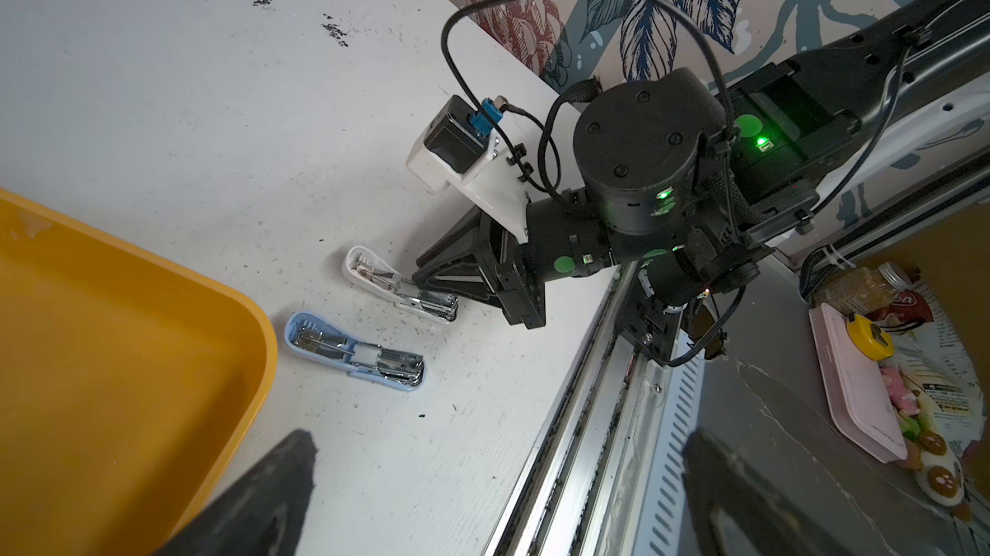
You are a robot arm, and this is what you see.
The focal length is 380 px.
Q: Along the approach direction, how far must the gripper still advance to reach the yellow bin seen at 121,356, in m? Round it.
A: Around 0.13 m.
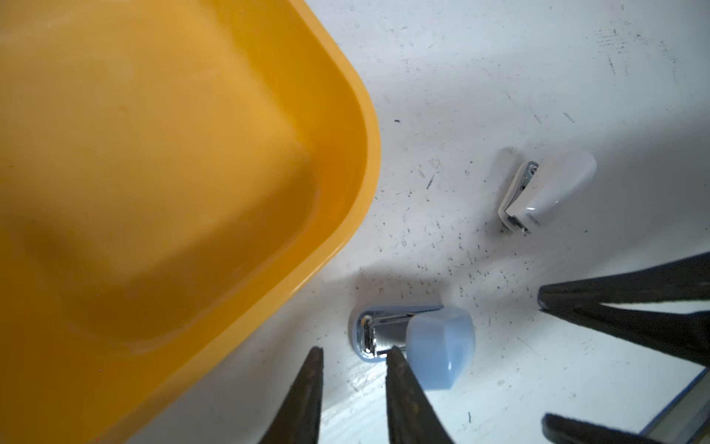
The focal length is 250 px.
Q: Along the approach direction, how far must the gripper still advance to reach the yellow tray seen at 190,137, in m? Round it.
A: Around 0.08 m.
